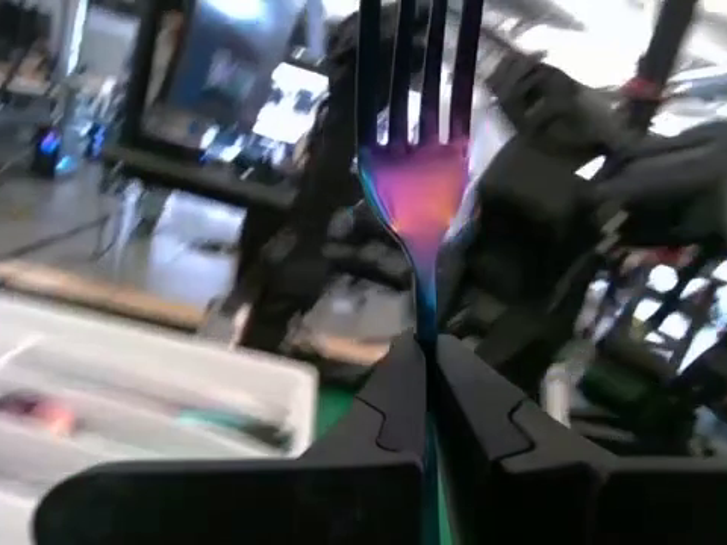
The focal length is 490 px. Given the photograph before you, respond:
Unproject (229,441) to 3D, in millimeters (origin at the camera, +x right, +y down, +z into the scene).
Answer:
(-114, 144, 420)

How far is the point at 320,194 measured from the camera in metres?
0.536

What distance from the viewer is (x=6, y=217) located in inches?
130.32

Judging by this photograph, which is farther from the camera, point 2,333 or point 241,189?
point 241,189

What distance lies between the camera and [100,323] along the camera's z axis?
0.504 m

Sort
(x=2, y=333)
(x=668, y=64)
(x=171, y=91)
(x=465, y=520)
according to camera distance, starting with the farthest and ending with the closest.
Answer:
(x=171, y=91), (x=668, y=64), (x=2, y=333), (x=465, y=520)

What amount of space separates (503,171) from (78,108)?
5315mm

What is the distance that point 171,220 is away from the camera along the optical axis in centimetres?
396.5

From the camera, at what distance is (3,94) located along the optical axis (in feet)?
13.298

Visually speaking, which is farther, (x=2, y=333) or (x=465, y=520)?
(x=2, y=333)

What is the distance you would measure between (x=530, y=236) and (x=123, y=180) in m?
1.094

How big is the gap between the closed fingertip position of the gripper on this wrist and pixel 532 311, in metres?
0.161

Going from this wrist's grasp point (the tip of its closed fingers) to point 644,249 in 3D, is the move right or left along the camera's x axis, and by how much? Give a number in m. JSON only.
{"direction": "right", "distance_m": 0.138}

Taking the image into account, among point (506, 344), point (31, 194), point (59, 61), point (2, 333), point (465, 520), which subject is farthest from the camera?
point (59, 61)

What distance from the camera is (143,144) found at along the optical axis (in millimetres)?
1131

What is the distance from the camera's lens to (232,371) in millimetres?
515

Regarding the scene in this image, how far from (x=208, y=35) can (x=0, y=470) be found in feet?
3.246

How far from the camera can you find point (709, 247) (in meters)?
0.244

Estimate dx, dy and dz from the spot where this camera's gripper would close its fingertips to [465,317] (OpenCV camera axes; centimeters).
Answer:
(4.1, 0.4, 15.5)

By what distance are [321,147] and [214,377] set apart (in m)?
0.264

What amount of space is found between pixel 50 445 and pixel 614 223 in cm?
39.4

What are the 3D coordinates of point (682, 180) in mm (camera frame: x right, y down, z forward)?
(163, -47, 243)

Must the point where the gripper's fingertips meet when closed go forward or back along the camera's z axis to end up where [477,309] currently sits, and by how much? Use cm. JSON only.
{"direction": "forward", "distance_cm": 15.2}

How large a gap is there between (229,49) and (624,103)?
3.134 ft

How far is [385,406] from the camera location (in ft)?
0.234

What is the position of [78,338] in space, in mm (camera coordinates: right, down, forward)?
(-278, 64, 486)

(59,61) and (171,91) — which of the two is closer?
(171,91)
